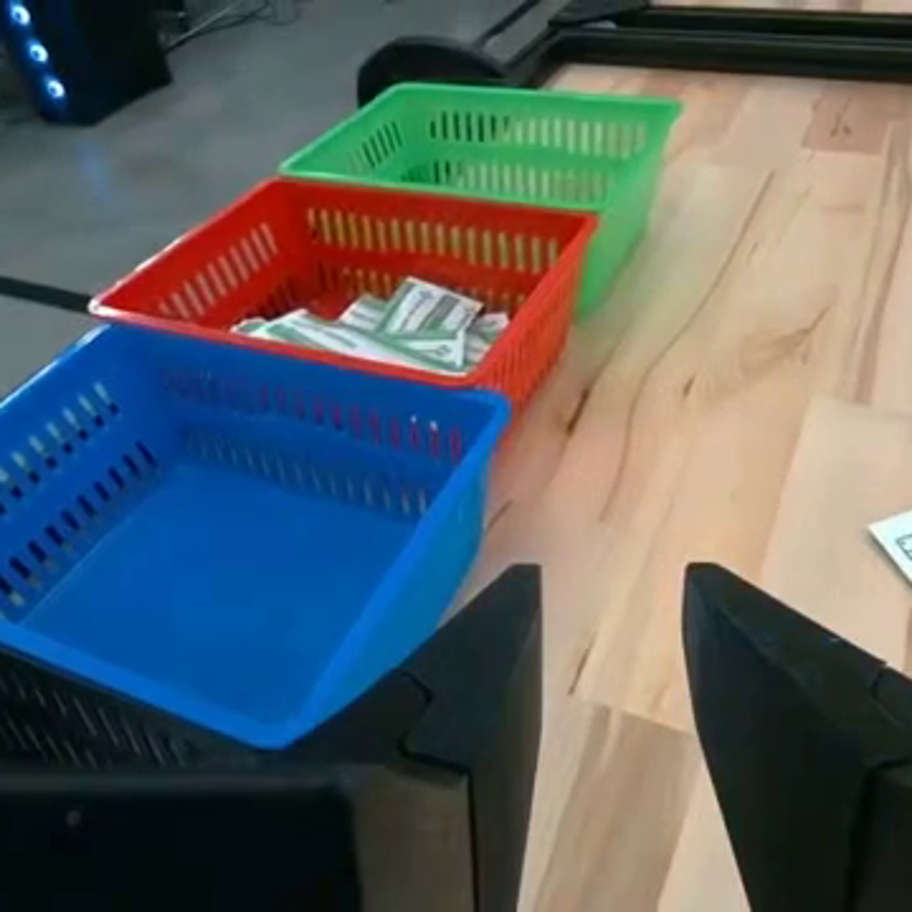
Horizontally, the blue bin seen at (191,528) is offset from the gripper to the left.
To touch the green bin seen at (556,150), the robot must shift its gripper 0.5 cm to the left, 6.3 cm up and 34.0 cm forward.
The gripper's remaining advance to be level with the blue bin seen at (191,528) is 15.7 cm.
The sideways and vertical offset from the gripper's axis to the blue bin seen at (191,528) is 13.0 cm to the left and 6.0 cm down.
